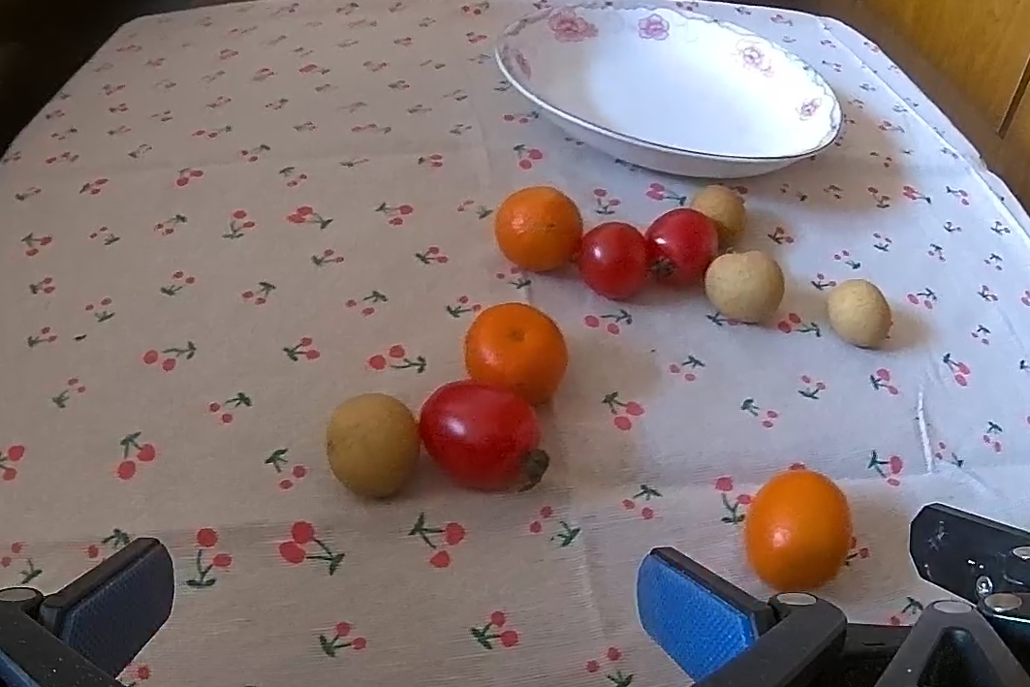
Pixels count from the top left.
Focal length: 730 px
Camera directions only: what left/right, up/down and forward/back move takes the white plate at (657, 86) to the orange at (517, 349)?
10.8 centimeters left, 16.1 centimeters down, 14.8 centimeters back
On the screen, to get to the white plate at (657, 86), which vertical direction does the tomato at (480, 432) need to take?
up
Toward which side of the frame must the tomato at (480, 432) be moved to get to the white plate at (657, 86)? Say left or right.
right
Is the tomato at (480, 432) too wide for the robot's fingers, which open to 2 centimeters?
yes
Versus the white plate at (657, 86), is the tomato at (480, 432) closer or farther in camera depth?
closer
